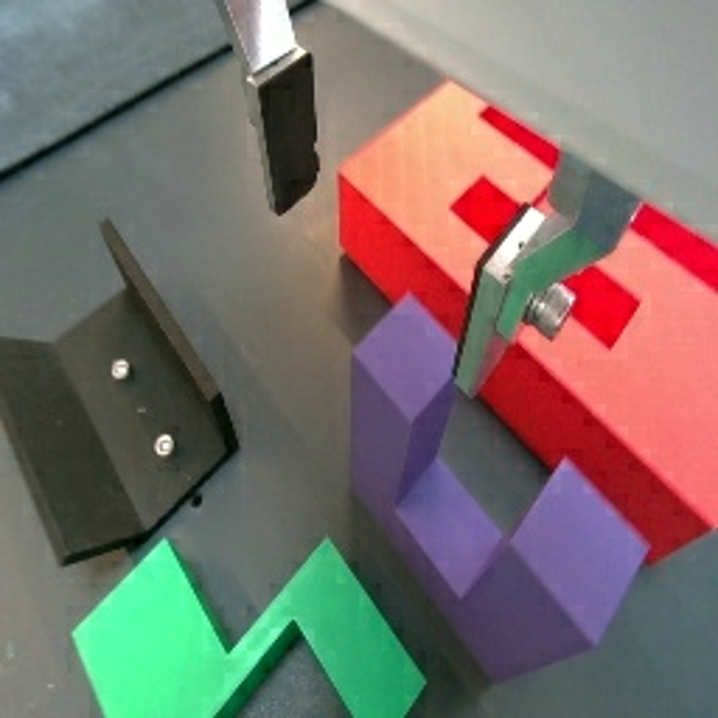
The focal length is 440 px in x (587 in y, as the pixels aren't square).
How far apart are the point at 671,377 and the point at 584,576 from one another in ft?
0.408

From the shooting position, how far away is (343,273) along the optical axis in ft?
0.991

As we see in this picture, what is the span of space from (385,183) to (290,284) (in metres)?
0.083

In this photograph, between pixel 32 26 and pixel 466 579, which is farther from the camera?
pixel 32 26

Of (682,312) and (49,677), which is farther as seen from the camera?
(682,312)

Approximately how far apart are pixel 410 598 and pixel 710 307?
191 millimetres

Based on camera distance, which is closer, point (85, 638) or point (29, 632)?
point (85, 638)

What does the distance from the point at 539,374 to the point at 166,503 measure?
0.196m

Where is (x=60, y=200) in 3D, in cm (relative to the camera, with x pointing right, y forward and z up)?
(-22.1, 33.0, 9.0)

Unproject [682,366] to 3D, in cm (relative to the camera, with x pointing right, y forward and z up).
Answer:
(16.0, 20.8, -0.3)

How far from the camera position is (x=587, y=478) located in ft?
0.721

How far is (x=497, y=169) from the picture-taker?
0.268 meters

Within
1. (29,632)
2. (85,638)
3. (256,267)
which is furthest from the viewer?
(256,267)

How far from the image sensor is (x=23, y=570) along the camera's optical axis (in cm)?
21.9

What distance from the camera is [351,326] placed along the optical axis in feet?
0.930

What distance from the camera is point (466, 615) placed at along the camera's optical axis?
18.6cm

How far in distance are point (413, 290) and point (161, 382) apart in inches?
6.12

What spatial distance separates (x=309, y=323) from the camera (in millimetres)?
284

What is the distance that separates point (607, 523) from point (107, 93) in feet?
1.384

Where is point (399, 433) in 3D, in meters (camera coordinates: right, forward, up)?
(0.017, 0.157, -0.020)

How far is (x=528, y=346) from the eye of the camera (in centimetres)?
21.2

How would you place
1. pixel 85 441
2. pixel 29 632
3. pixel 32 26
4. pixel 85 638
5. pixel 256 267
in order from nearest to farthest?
1. pixel 85 638
2. pixel 29 632
3. pixel 85 441
4. pixel 256 267
5. pixel 32 26

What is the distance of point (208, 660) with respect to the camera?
6.96 inches
